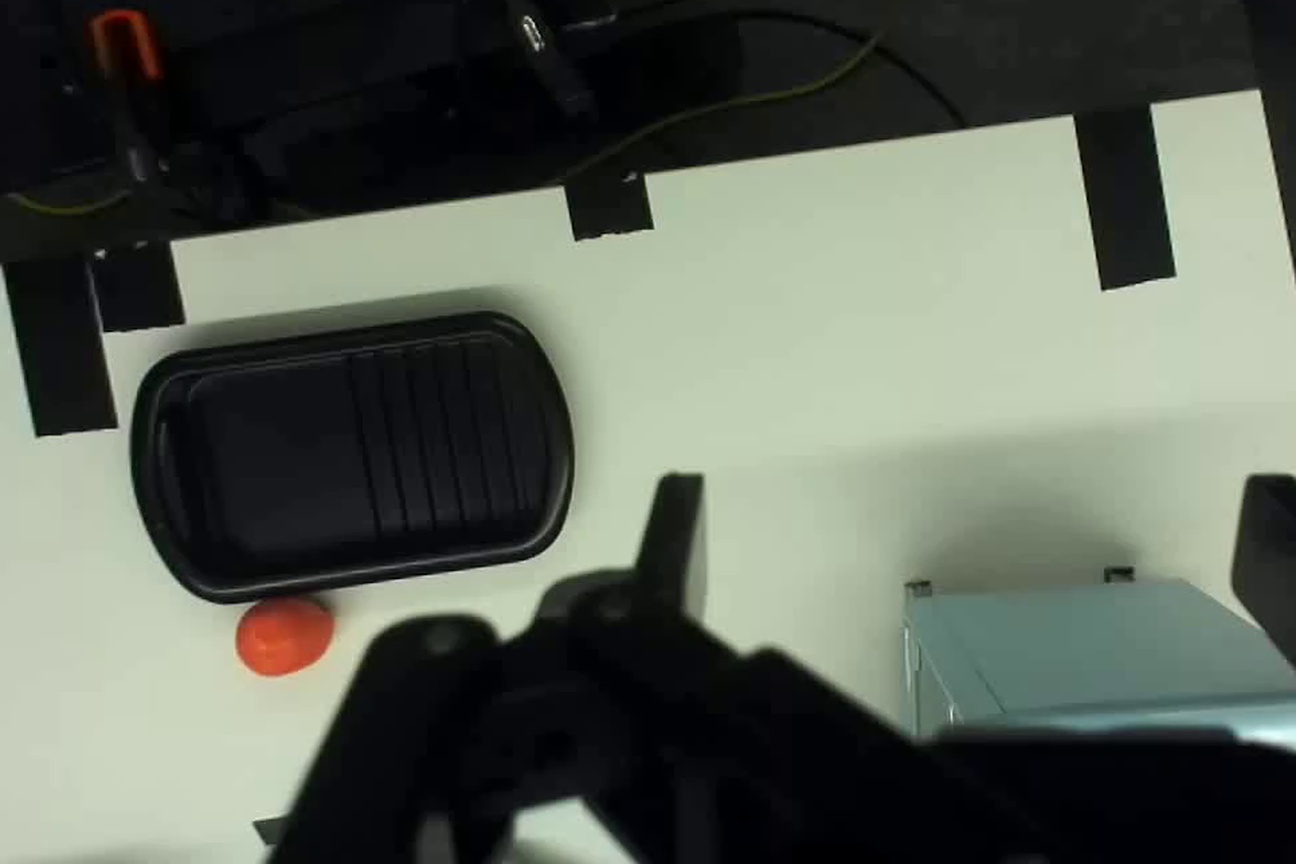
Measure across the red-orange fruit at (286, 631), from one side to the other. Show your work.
Physical size ≈ 4.7 cm
Edges: (284, 596), (289, 675)
Size in the image = sqrt((289 - 284)^2 + (675 - 596)^2) = 79 px
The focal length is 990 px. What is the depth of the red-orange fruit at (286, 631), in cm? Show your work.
Depth = focal length * physical size / size in the image = 990 * 4.7 / 79 = 58.9 cm
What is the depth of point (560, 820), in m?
0.654
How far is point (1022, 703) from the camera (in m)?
0.459
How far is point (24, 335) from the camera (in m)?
0.605
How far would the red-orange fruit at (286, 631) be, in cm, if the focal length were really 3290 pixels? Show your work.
Depth = focal length * physical size / size in the image = 3290 * 4.7 / 79 = 195.7 cm
